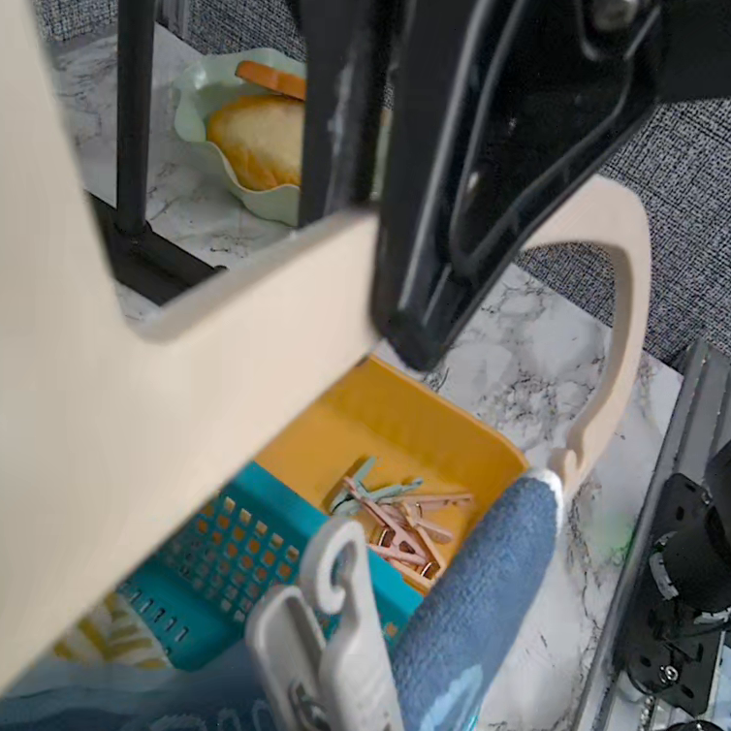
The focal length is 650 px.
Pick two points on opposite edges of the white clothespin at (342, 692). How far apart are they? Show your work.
True size ≈ 2.2 cm
Edge pixels: (270, 707), (394, 682)
Size in pixels = √((394 − 270)² + (707 − 682)²) = 126 px
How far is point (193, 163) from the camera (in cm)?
61.6
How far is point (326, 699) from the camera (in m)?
0.097
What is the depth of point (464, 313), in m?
0.096
